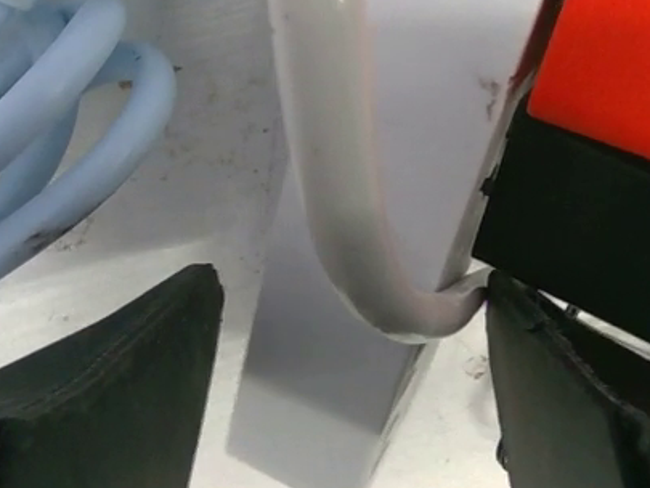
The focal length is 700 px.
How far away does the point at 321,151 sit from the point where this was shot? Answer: 6.7 cm.
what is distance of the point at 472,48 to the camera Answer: 9.7 cm.
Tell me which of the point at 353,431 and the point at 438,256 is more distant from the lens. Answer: The point at 353,431.
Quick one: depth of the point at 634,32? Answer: 8.8 cm.
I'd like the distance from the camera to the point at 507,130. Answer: 11.3 cm.
